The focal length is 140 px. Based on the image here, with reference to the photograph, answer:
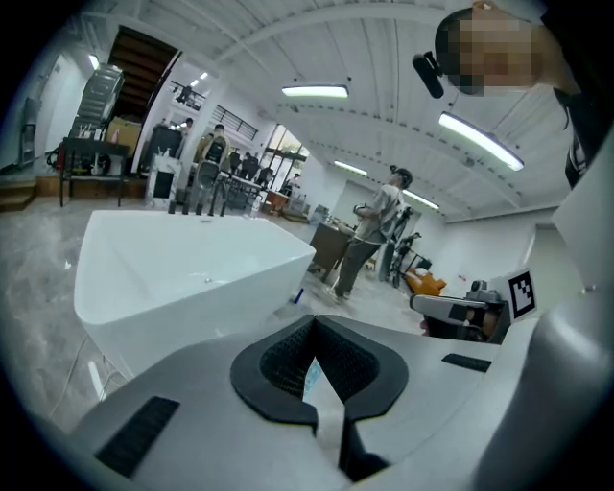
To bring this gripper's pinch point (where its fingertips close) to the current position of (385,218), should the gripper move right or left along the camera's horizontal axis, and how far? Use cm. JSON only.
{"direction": "right", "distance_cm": 72.0}

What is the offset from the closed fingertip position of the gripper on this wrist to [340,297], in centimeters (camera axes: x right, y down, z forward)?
(36.1, 62.2, 165.3)

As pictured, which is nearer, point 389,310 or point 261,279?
point 261,279

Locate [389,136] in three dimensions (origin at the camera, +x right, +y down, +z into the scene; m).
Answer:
(1.609, -2.212, 2.336)

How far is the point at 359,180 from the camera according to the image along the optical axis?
459.6 cm

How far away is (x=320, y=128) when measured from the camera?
3.211m

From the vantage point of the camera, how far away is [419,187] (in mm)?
3419

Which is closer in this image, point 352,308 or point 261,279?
point 261,279

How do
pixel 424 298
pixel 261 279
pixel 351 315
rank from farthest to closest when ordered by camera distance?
pixel 351 315
pixel 261 279
pixel 424 298

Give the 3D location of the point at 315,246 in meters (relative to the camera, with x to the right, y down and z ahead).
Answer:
(0.060, 0.031, 2.079)

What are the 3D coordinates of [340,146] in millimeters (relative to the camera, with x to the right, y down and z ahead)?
(877, -2984, 3845)

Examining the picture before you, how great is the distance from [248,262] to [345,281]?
1.248m

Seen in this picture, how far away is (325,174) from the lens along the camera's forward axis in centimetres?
502.8

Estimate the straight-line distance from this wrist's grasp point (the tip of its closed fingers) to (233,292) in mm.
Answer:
562

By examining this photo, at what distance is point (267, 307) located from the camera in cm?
96.7

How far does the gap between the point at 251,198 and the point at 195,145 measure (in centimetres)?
208.3

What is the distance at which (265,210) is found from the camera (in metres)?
4.530

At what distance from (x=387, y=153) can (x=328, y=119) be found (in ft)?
5.471

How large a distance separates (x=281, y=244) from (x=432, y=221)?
5383 mm

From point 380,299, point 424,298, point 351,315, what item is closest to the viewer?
point 424,298

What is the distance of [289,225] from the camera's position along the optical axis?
4425mm

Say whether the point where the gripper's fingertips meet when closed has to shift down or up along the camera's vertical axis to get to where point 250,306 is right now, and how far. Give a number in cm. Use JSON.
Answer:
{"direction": "down", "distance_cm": 29.2}

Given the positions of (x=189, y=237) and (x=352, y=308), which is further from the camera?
(x=352, y=308)

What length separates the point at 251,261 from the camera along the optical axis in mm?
709

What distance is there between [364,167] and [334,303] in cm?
415.8

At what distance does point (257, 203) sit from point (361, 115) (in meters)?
2.629

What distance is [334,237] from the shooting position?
195.7 cm
